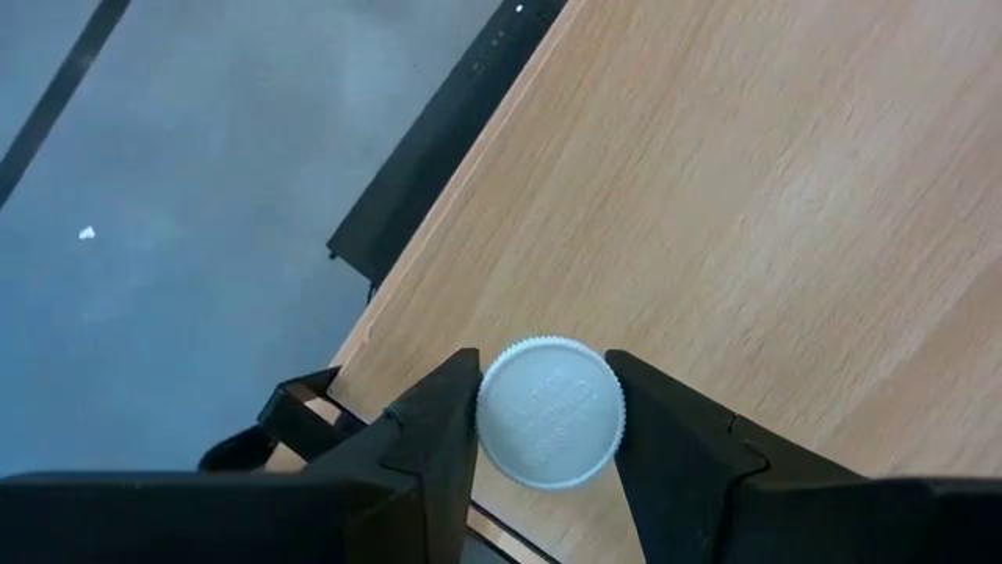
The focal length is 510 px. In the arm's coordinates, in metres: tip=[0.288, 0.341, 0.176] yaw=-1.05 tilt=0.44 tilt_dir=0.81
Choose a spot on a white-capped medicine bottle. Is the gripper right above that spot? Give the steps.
White-capped medicine bottle: at (547, 411)
Going straight down, the gripper lands at: (551, 374)
Error right in the image ≈ 0.000 m
Error up in the image ≈ -0.004 m
Image right, in the arm's axes = (cos(yaw), sin(yaw)) = (cos(-1.05), sin(-1.05)) = (0.498, -0.867)
Image up, in the arm's axes = (-sin(yaw), cos(yaw)) = (0.867, 0.498)
Move = error right * image right + error up * image up = 0.000 * (0.498, -0.867) + (-0.004) * (0.867, 0.498) = (-0.003, -0.002) m
Goal = tip + move = (0.288, 0.341) + (-0.003, -0.002) = (0.285, 0.339) m
Length of the move = sqrt((-0.003)^2 + (-0.002)^2) = 0.004 m
Lined up (within 0.02 m)? 0.004 < 0.02, so yes
